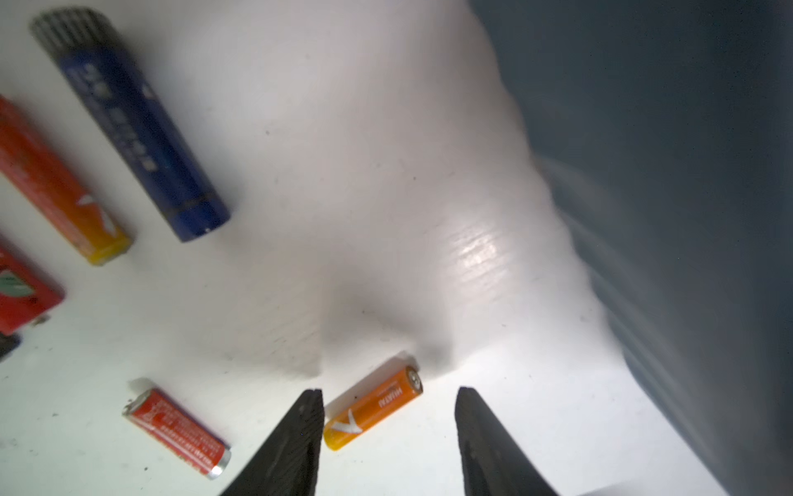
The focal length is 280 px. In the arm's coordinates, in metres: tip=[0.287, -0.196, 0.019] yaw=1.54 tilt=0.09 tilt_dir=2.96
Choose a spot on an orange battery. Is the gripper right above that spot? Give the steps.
Orange battery: at (373, 408)
Going straight down, the gripper lands at: (393, 386)
Error right in the picture ≈ -0.008 m
Error up in the picture ≈ -0.009 m
Picture right, in the arm's axes = (cos(yaw), sin(yaw)) = (cos(1.54), sin(1.54)) = (0.031, 1.000)
Picture up, in the arm's axes = (-sin(yaw), cos(yaw)) = (-1.000, 0.031)
Move = error right × picture right + error up × picture up = -0.008 × (0.031, 1.000) + (-0.009) × (-1.000, 0.031) = (0.009, -0.008) m
New position = tip + move = (0.287, -0.196) + (0.009, -0.008) = (0.296, -0.204) m
Distance to move = √(0.009² + (-0.008)²) = 0.012 m
Lined up (within 0.02 m)? 0.012 < 0.02, so yes
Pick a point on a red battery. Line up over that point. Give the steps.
Red battery: at (178, 431)
Going straight down, the gripper lands at: (393, 386)
Error right in the picture ≈ -0.081 m
Error up in the picture ≈ -0.018 m
Picture right, in the arm's axes = (cos(yaw), sin(yaw)) = (cos(1.54), sin(1.54)) = (0.031, 1.000)
Picture up, in the arm's axes = (-sin(yaw), cos(yaw)) = (-1.000, 0.031)
Move = error right × picture right + error up × picture up = -0.081 × (0.031, 1.000) + (-0.018) × (-1.000, 0.031) = (0.015, -0.082) m
New position = tip + move = (0.287, -0.196) + (0.015, -0.082) = (0.302, -0.278) m
Distance to move = √(0.015² + (-0.082)²) = 0.083 m
Lined up to begin with (within 0.02 m)? 0.083 ≥ 0.02, so no
